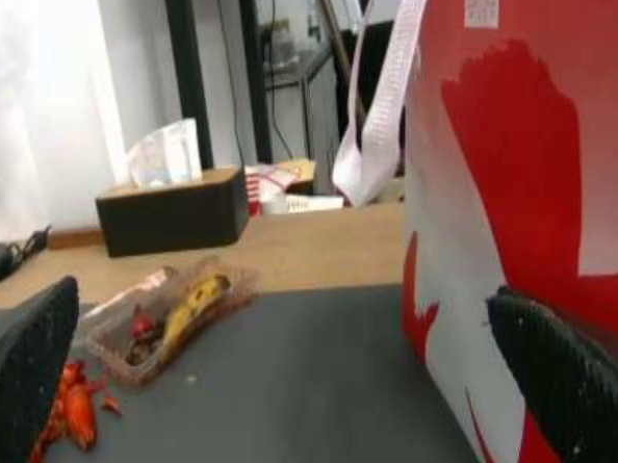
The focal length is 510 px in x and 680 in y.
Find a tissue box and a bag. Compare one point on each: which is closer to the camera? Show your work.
Tissue box: at (195, 213), depth: about 77.6 cm
Bag: at (566, 76), depth: about 18.5 cm
Compare the depths: 18.5 < 77.6
Closer: bag
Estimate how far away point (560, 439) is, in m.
0.10
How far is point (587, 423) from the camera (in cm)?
9.1
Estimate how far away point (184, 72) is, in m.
0.95
